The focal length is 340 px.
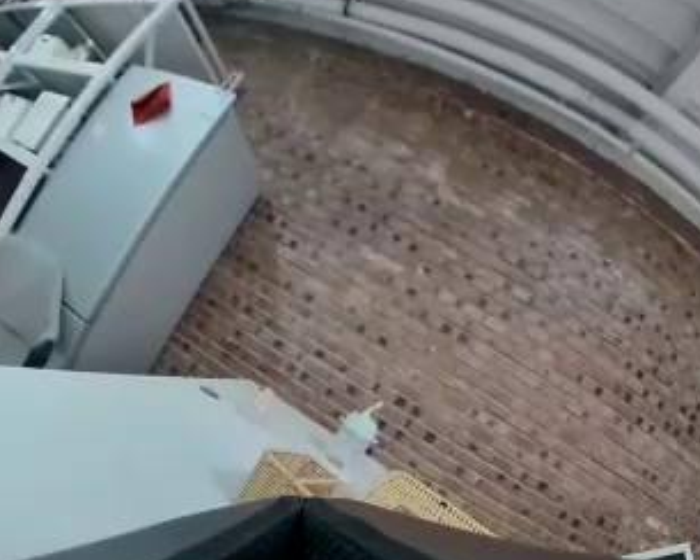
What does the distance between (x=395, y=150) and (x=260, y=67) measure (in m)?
0.953

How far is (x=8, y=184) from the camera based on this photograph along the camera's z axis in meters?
1.300

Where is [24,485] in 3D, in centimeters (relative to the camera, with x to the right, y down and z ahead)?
(-27.8, 17.2, 18.7)

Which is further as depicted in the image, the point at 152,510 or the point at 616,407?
the point at 616,407

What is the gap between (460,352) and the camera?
4.592 ft

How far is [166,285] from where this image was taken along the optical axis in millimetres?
1178

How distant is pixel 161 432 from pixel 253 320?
100.0cm

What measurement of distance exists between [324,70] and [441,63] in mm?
626

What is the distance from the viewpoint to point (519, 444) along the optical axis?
4.241 ft

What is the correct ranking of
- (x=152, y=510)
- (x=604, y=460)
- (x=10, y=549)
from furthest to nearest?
(x=604, y=460), (x=152, y=510), (x=10, y=549)

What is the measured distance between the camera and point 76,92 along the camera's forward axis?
48.42 inches

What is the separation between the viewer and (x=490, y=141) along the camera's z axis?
1.668 metres

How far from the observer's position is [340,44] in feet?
6.125

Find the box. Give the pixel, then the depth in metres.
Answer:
[288,476], 0.372 metres

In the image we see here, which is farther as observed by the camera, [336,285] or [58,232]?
[336,285]

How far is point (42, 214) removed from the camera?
0.935 meters

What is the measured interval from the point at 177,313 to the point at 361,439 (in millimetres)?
953

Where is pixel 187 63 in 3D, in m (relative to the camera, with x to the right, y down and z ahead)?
(-0.768, -1.113, 1.499)
